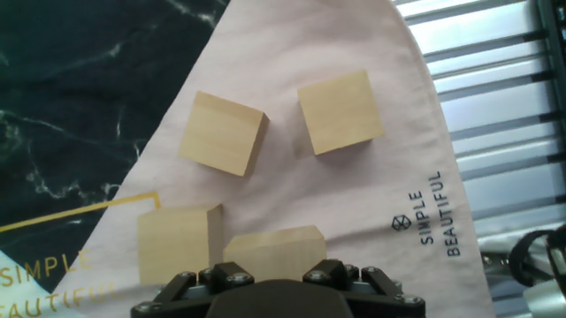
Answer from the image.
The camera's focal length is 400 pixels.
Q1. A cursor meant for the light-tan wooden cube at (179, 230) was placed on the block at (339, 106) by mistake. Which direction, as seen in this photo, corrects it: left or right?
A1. left

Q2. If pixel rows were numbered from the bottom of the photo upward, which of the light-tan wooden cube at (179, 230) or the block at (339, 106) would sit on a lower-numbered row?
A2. the light-tan wooden cube

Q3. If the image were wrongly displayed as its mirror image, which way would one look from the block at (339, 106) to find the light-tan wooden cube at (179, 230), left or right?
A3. right

